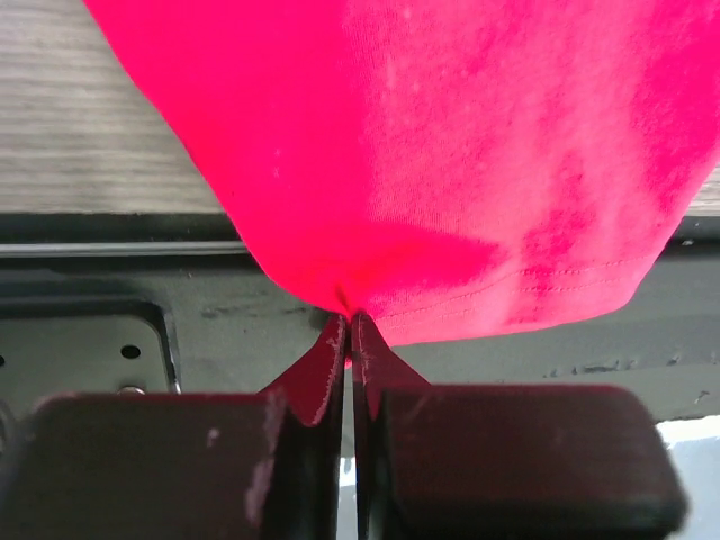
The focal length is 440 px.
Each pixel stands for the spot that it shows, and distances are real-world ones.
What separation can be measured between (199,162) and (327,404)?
0.257 ft

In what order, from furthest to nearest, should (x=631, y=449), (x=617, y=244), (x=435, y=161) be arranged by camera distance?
(x=617, y=244), (x=435, y=161), (x=631, y=449)

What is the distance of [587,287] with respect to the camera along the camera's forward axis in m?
0.17

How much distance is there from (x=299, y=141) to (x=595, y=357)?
0.17m

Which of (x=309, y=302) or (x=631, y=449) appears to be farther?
(x=309, y=302)

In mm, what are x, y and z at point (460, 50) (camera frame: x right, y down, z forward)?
(27, -61, 120)

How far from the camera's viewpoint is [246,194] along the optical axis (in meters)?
0.13

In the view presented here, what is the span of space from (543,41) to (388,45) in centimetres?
4.5

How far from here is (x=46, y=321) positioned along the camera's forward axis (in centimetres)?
14.2

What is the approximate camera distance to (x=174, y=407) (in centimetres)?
3.3

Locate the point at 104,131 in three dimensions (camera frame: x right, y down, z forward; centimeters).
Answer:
(-6.9, -3.8, 11.8)

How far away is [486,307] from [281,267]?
0.08m

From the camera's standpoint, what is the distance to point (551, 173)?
143 mm

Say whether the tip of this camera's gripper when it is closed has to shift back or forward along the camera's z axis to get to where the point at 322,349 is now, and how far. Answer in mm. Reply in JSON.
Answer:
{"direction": "back", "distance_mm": 36}

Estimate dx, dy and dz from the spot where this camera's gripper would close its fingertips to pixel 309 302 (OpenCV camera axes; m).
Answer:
(-0.014, -0.008, 0.000)

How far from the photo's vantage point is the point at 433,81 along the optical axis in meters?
0.12

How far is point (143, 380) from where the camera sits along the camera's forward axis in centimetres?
16.0

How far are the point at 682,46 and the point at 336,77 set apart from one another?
0.10 metres

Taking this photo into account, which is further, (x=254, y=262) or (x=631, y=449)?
(x=254, y=262)

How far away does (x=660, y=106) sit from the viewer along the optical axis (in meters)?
0.14

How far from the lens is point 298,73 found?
4.50 inches

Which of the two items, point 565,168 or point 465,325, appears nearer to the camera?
point 565,168

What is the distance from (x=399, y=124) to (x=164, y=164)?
0.07 metres

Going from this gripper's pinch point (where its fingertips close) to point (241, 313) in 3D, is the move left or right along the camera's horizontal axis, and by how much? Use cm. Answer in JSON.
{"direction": "left", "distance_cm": 3.9}

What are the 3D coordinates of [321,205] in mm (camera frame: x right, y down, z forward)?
(-12, -20, 133)

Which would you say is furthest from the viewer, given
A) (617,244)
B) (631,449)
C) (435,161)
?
(617,244)

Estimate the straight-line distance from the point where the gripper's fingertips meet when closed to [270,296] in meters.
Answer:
0.03
